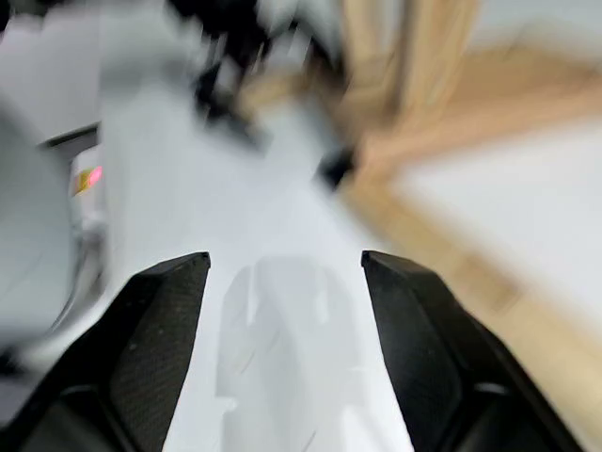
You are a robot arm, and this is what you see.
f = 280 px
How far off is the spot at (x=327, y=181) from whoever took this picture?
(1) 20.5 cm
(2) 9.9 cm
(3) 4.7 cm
(1) 20.5 cm
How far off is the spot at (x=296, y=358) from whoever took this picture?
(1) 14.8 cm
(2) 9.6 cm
(1) 14.8 cm
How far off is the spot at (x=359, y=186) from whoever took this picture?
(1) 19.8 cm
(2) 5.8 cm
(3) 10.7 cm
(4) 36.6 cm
(1) 19.8 cm
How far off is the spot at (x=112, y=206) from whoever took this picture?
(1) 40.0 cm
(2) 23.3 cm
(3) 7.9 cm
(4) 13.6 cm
(2) 23.3 cm
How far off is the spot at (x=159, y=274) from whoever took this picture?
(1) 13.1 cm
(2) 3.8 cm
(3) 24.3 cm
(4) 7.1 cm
(4) 7.1 cm
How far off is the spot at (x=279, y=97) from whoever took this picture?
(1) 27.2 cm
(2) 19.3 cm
(1) 27.2 cm
